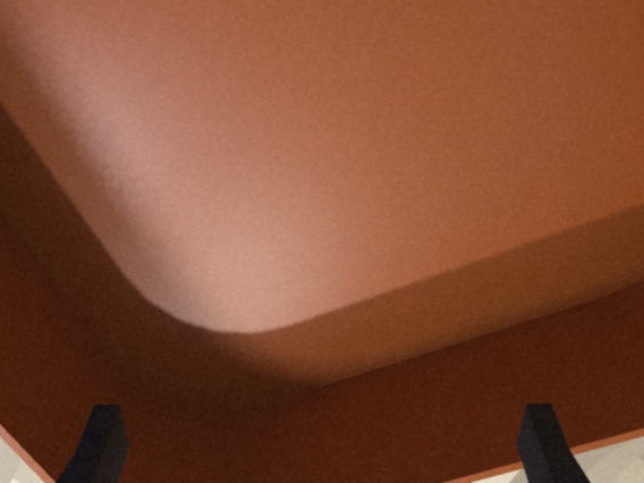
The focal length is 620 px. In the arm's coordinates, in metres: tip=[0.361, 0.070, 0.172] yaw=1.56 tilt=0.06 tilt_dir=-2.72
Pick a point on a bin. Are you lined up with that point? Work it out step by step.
Bin: at (327, 195)
Going straight down, the gripper lands at: (332, 161)
Error right in the image ≈ -0.002 m
Error up in the image ≈ -0.016 m
Image right, in the arm's axes = (cos(yaw), sin(yaw)) = (cos(1.56), sin(1.56)) = (0.011, 1.000)
Image up, in the arm's axes = (-sin(yaw), cos(yaw)) = (-1.000, 0.011)
Move = error right × image right + error up × image up = -0.002 × (0.011, 1.000) + (-0.016) × (-1.000, 0.011) = (0.016, -0.002) m
Goal = tip + move = (0.361, 0.070) + (0.016, -0.002) = (0.377, 0.068) m
Length of the move = √(0.016² + (-0.002)²) = 0.016 m
Lined up (within 0.02 m)? 0.016 < 0.02, so yes
